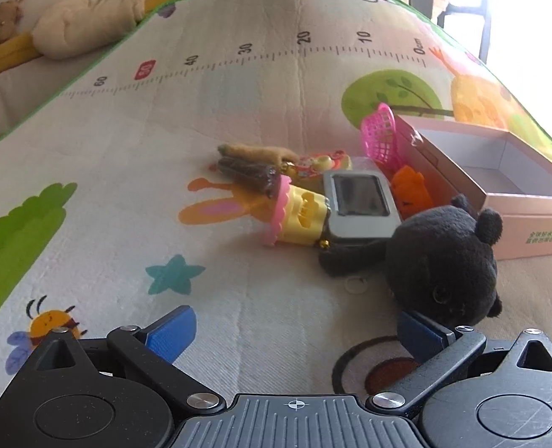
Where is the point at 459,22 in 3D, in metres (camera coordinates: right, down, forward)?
(1.714, -1.956, 2.165)

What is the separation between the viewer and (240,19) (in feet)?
1.674

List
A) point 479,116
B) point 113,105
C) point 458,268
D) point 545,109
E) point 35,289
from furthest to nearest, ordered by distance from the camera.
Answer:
point 545,109 > point 113,105 > point 479,116 > point 35,289 > point 458,268

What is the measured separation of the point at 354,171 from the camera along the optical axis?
28.7 centimetres

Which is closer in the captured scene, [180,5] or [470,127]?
[470,127]

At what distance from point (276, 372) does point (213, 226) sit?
15.1 cm

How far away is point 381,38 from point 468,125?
0.722 feet

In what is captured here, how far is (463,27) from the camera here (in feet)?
7.017

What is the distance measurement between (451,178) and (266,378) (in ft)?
0.705

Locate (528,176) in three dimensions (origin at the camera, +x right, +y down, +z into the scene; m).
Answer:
(0.343, -0.068, 0.323)

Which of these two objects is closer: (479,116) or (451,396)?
(451,396)

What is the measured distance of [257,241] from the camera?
26.1 cm

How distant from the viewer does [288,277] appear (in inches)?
8.94

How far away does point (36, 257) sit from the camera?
23.7 cm

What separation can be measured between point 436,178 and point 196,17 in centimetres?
58.7

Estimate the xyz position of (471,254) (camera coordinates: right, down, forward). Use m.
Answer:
(0.104, 0.016, 0.144)

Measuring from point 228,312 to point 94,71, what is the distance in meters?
0.611

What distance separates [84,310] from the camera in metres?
0.190

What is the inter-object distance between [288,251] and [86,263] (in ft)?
0.569

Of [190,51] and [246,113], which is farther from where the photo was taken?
[190,51]

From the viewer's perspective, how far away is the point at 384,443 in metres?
0.045

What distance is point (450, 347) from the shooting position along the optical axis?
7.8 cm

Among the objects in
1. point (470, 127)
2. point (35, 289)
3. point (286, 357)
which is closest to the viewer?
point (286, 357)
